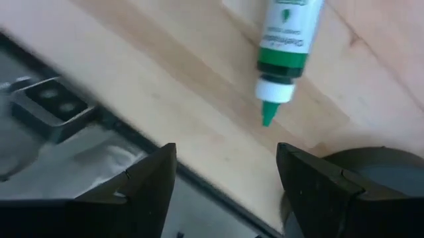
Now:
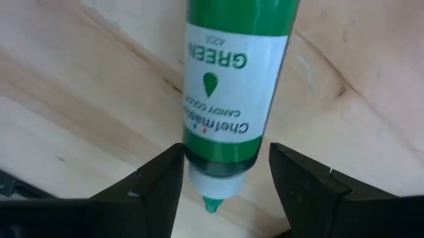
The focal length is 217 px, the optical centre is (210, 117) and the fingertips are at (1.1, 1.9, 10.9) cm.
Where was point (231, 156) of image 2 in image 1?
[291, 63]
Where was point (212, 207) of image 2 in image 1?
[268, 119]
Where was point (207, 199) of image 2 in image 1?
[267, 104]
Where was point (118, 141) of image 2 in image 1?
[198, 79]
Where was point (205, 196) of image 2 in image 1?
[266, 100]
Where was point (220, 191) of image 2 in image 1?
[278, 94]
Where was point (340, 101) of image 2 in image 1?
[352, 48]
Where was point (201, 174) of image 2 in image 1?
[265, 82]
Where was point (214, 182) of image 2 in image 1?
[275, 87]
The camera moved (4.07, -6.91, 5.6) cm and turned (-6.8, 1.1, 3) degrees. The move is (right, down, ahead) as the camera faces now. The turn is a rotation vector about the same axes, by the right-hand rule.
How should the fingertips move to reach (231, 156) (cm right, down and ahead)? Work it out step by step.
In image 1: (291, 63)
Lens distortion: small
With the camera's turn undone = (291, 63) rotated by (6.8, -1.1, -3) degrees = (286, 31)
Disparity in y = 31 - 156 = -125 px
Pixels from centre = 31 - 117 = -86 px
Depth = (focal length * move down - pixels from centre * move ahead) / disparity = (217 * (-6.91) - (-86) * 5.6) / (-125) = (-1499.47 - (-481.6)) / (-125) = -1017.87 / (-125) = 8.1 cm
Right of the camera = (x - centre x) * depth / focal length = (231 - 210) * 8.1 / 217 = 0.8 cm
Down from the camera = (y - centre y) * depth / focal length = (156 - 117) * 8.1 / 217 = 1.5 cm
Offset = (right, down, depth) - fingertips = (0.8, 1.5, 8.1) - (1.1, 1.9, 10.9) = (-0.3, -0.4, -2.8) cm
Between the fingers? maybe
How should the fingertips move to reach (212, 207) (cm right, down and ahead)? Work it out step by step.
In image 1: (268, 119)
Lens distortion: small
With the camera's turn undone = (268, 119) rotated by (6.8, -1.1, -3) degrees = (263, 90)
Disparity in y = 90 - 207 = -117 px
Pixels from centre = 90 - 117 = -27 px
Depth = (focal length * move down - pixels from centre * move ahead) / disparity = (217 * (-6.91) - (-27) * 5.6) / (-117) = (-1499.47 - (-151.2)) / (-117) = -1348.27 / (-117) = 11.5 cm
Right of the camera = (x - centre x) * depth / focal length = (212 - 210) * 11.5 / 217 = 0.1 cm
Down from the camera = (y - centre y) * depth / focal length = (207 - 117) * 11.5 / 217 = 4.8 cm
Offset = (right, down, depth) - fingertips = (0.1, 4.8, 11.5) - (1.1, 1.9, 10.9) = (-1.0, 2.9, 0.6) cm
Between the fingers? no
